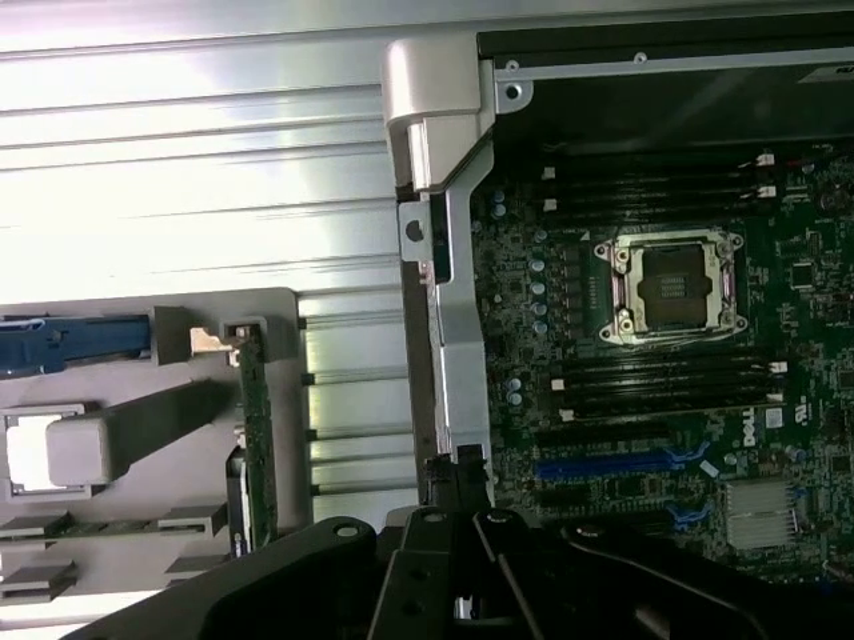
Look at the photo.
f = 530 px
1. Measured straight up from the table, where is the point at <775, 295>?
15 millimetres
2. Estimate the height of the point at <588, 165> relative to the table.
22 millimetres
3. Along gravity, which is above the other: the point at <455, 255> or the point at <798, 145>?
The point at <455, 255>
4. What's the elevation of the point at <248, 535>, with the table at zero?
77 millimetres
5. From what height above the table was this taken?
367 millimetres
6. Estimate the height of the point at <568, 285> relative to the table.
22 millimetres
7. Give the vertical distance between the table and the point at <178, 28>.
0 millimetres
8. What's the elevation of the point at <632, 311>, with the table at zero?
19 millimetres
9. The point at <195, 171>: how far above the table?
0 millimetres
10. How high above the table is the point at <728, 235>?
19 millimetres
